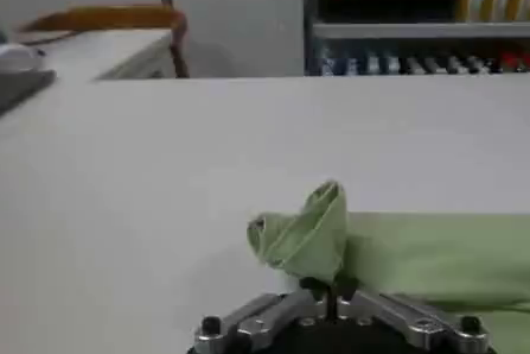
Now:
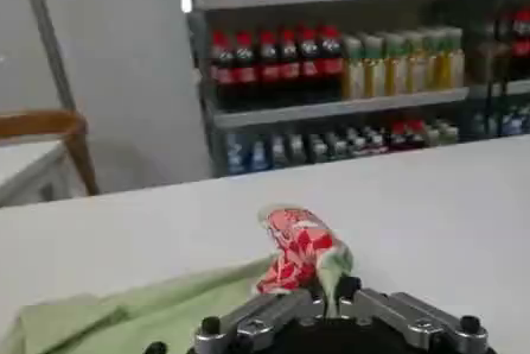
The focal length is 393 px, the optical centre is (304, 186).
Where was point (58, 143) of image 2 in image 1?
[169, 31]
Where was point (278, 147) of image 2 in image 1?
[374, 67]
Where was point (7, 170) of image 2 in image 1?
[127, 49]
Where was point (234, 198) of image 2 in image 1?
[351, 96]
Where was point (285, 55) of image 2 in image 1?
out of view
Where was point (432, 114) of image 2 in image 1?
out of view
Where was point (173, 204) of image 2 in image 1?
[290, 94]
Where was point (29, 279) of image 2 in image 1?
[163, 140]
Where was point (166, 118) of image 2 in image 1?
[260, 25]
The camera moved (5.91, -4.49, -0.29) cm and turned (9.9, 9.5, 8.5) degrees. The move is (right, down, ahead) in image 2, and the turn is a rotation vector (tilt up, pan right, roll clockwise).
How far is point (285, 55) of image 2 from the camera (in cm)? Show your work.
In image 1: out of view, so can't triangulate
Estimated depth ≈ 125.8 cm
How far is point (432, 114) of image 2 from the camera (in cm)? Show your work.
In image 1: out of view, so can't triangulate
Estimated depth ≈ 161.0 cm
